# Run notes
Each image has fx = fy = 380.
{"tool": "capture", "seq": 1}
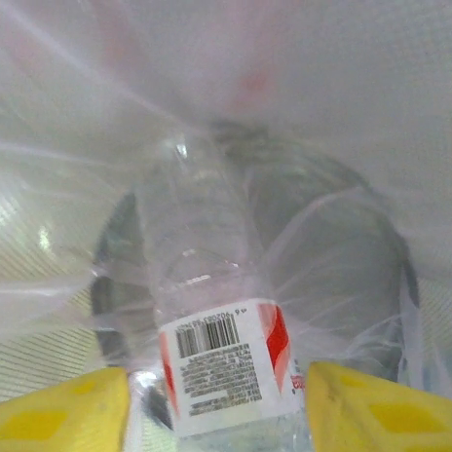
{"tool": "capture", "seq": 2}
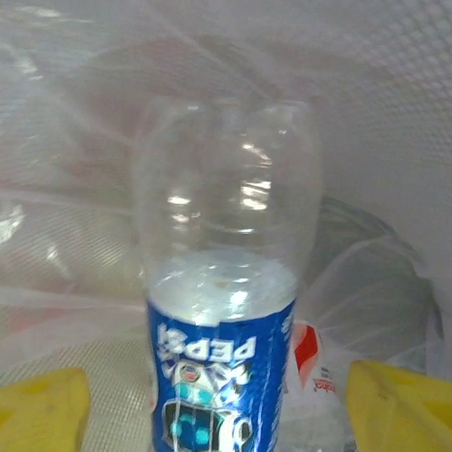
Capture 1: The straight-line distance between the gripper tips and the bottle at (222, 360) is 71 millimetres.
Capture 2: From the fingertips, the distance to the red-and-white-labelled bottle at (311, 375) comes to 143 millimetres.
